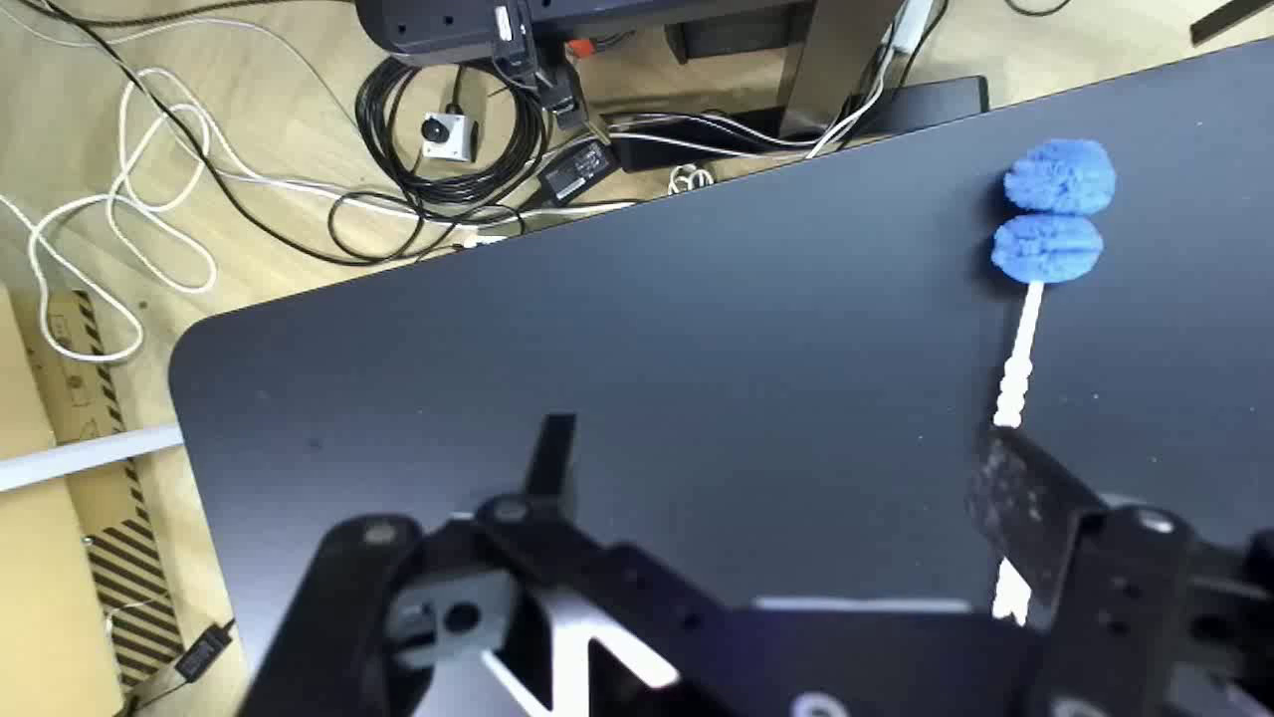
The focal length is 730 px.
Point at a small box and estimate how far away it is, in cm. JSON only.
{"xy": [448, 139], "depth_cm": 132.1}
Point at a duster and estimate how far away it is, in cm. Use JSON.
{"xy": [1046, 248], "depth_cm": 47.3}
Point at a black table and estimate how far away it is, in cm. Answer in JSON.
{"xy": [697, 359], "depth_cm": 55.0}
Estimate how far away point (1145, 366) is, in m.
0.509
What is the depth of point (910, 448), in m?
0.535
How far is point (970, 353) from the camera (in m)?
0.523
